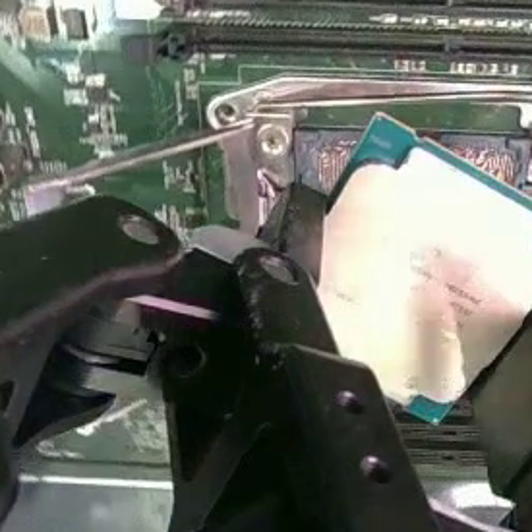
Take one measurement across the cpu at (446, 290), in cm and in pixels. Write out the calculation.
True size ≈ 4.2 cm
Endpoints: (326, 213), (513, 333)
Size in the image = √((513 - 326)² + (333 - 213)²) = 222 px
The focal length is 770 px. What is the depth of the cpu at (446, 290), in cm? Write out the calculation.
Depth = focal length × true size / size in the image = 770 × 4.2 / 222 = 14.6 cm
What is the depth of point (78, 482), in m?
0.25
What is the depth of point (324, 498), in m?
0.07
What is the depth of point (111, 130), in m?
0.20
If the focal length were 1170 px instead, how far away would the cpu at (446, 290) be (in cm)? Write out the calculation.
Depth = focal length × true size / size in the image = 1170 × 4.2 / 222 = 22.1 cm
